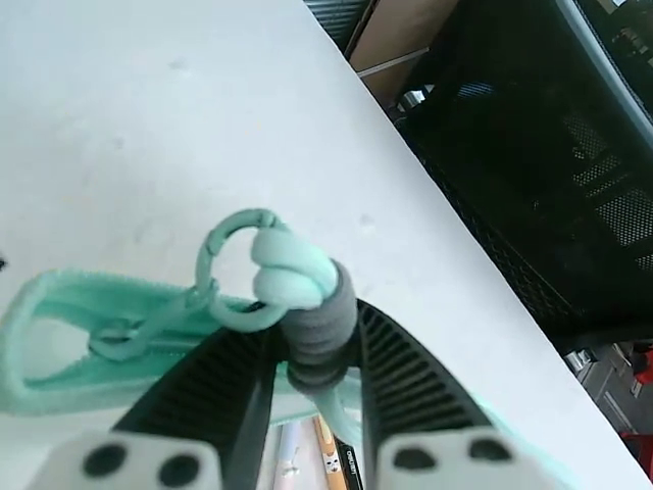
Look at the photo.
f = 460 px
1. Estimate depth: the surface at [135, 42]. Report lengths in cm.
Approx. 36.2 centimeters
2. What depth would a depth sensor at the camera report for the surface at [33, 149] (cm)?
Approx. 29.8 centimeters
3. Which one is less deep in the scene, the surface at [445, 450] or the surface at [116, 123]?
The surface at [445, 450]
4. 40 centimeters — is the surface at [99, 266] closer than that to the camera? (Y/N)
Y
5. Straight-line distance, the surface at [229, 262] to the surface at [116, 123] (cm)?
Approx. 12.9 centimeters
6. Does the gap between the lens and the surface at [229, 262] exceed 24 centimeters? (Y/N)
Y
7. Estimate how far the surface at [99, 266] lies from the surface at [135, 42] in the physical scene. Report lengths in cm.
Approx. 18.7 centimeters
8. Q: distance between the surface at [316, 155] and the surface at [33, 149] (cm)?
Approx. 20.8 centimeters
